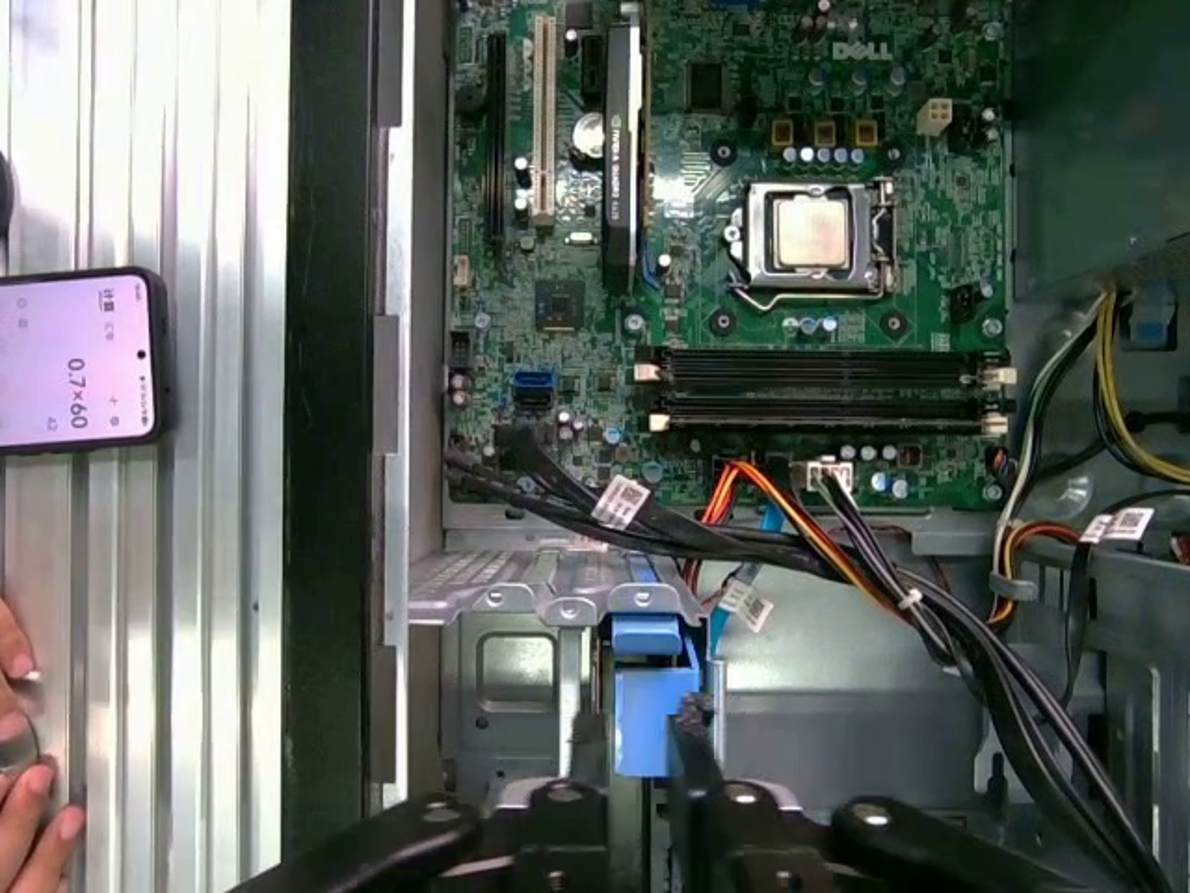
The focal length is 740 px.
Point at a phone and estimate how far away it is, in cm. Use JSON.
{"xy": [75, 359], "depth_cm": 32.6}
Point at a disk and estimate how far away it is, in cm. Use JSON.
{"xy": [653, 661], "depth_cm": 18.3}
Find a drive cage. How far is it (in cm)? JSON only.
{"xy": [504, 678], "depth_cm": 33.4}
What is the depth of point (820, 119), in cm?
31.8
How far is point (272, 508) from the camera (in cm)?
33.8
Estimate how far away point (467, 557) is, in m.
0.295
